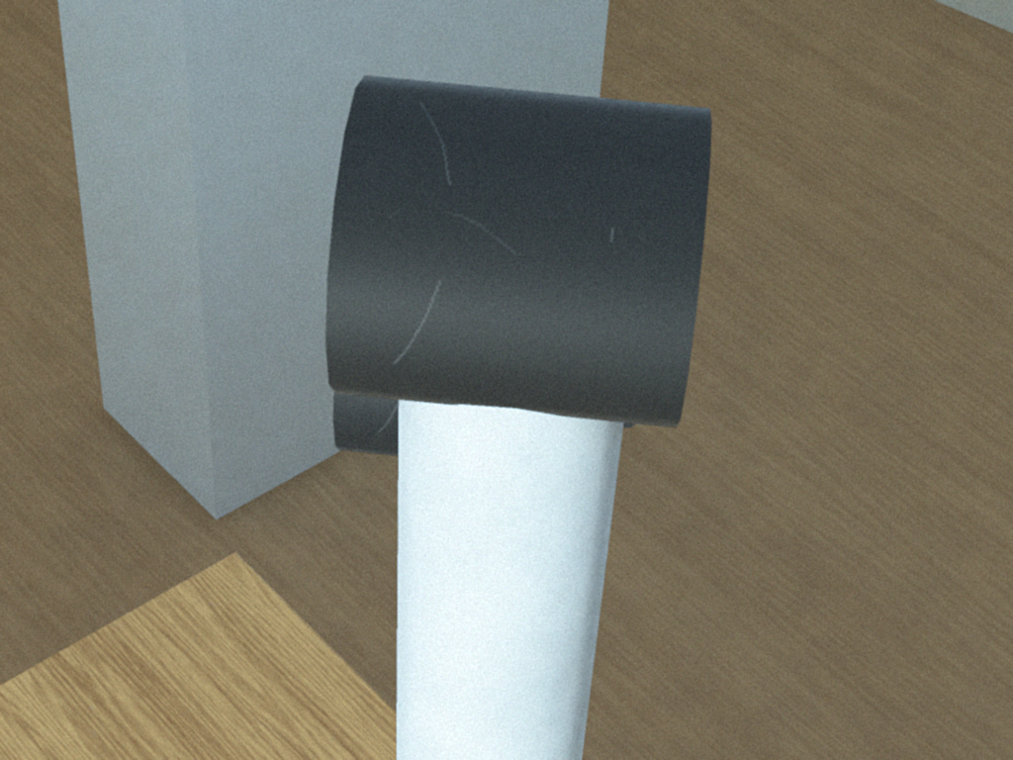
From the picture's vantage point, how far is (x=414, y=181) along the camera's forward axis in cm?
40.5

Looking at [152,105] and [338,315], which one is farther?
[152,105]

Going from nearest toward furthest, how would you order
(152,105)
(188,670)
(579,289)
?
(579,289) → (188,670) → (152,105)

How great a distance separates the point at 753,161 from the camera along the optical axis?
3.073m

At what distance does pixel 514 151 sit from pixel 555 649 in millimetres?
143

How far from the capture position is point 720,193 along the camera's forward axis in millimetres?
3016

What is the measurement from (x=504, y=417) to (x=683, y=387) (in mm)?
42

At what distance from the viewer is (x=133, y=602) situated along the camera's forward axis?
7.938 ft

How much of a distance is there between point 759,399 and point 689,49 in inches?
30.32

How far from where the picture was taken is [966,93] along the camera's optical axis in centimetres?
322.2

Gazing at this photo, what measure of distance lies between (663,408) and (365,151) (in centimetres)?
7.7

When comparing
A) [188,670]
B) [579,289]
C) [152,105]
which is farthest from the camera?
[152,105]

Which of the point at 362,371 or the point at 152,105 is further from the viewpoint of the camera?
the point at 152,105

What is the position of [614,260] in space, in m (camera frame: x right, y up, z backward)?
(0.020, 0.022, -0.402)

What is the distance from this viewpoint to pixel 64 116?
3.072m

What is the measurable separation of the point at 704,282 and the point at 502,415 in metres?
2.457

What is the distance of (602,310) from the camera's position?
40.4 cm

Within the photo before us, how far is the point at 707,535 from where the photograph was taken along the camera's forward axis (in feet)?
8.323

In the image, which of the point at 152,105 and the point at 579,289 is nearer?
the point at 579,289

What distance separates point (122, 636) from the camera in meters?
1.270

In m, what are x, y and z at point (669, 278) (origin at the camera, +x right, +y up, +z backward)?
(0.031, 0.019, -0.402)

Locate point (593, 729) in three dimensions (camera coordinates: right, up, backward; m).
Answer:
(0.094, -0.380, -2.320)

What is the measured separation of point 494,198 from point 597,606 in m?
0.140
